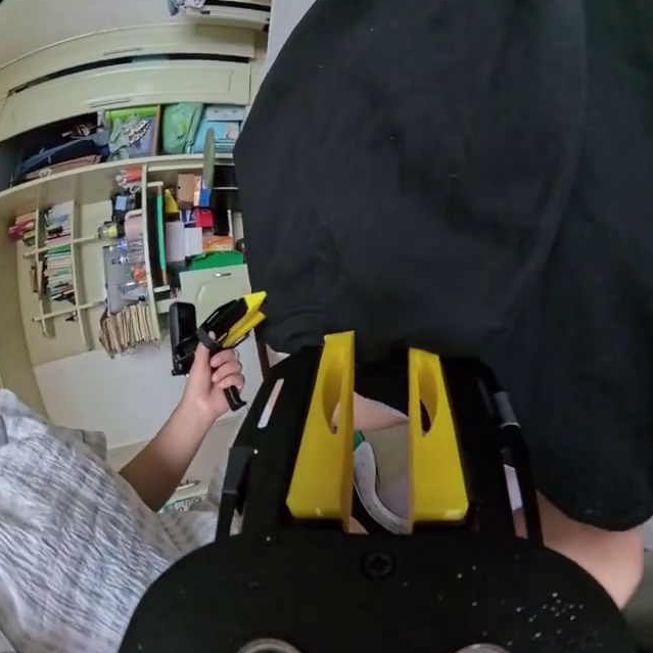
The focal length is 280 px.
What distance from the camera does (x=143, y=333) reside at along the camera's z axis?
2.116 metres

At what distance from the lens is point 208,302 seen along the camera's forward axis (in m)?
2.369

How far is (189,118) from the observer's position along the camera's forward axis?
6.360 feet

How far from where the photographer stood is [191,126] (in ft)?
6.502

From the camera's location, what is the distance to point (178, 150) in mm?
2040

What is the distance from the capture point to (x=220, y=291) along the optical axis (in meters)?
2.400
